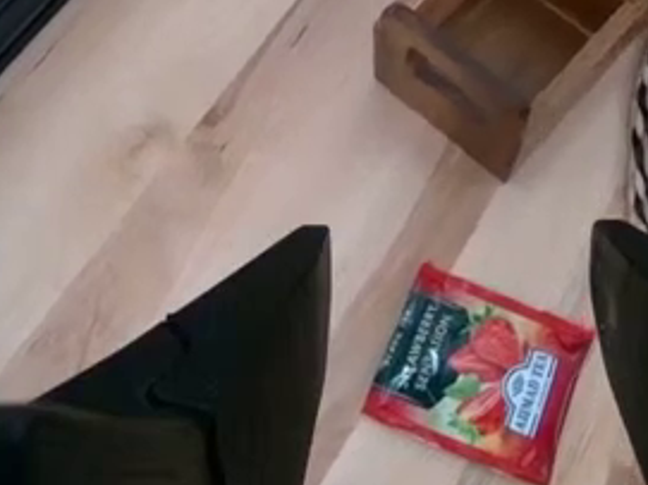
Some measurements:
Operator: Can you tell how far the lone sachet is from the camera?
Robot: 30.5cm.
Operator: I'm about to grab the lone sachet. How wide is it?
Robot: 7.4cm.
